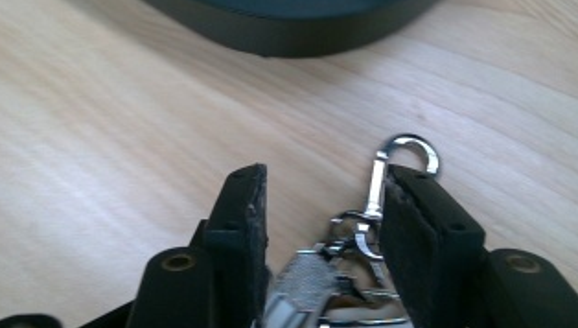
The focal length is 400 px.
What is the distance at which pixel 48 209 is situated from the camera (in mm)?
141

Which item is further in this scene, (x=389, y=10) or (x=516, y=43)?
(x=516, y=43)

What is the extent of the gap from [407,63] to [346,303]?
0.086 meters

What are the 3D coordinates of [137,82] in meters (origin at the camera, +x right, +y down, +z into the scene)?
(-0.055, -0.029, 0.146)

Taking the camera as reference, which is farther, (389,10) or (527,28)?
(527,28)

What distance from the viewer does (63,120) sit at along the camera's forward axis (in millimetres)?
145

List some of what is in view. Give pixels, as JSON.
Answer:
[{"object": "silver snap hook", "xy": [378, 185]}]

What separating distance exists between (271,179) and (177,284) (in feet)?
0.262

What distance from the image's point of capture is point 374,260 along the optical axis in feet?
0.437

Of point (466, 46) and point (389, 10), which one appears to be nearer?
point (389, 10)

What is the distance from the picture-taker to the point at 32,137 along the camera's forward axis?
14.5 centimetres

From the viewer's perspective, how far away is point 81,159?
0.143 meters

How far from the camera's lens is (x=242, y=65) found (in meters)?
0.146

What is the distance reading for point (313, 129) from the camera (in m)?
0.143

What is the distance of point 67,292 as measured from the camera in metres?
0.138

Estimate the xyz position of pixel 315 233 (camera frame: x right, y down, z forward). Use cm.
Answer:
(0.9, 2.4, 13.9)

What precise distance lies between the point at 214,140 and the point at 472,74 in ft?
0.313
